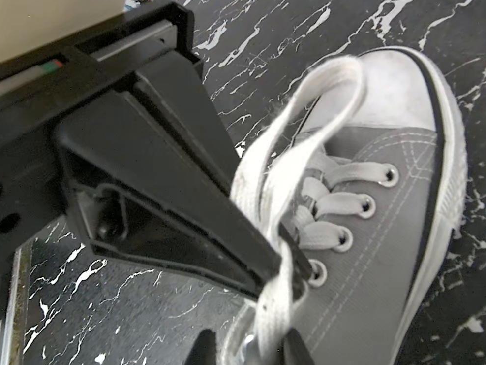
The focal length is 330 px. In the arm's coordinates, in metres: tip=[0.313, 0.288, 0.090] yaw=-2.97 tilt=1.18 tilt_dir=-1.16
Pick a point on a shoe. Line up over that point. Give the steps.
Shoe: pixel (366, 183)
Going straight down, the gripper lands at: (267, 347)
Gap right in the picture ≈ 0.033 m
Gap up in the picture ≈ 0.056 m
Picture right, in the arm's axes = (cos(yaw), sin(yaw)) = (cos(-2.97), sin(-2.97)) = (-0.985, -0.171)
Picture up, in the arm's axes = (-sin(yaw), cos(yaw)) = (0.171, -0.985)
Move = gap right * picture right + gap up * picture up = 0.033 * (-0.985, -0.171) + 0.056 * (0.171, -0.985) = (-0.023, -0.061) m
Goal = tip + move = (0.313, 0.288) + (-0.023, -0.061) = (0.290, 0.227) m
Distance to move = sqrt((-0.023)^2 + (-0.061)^2) = 0.065 m
Lined up before moving (within 0.02 m)? 0.065 >= 0.02, so no
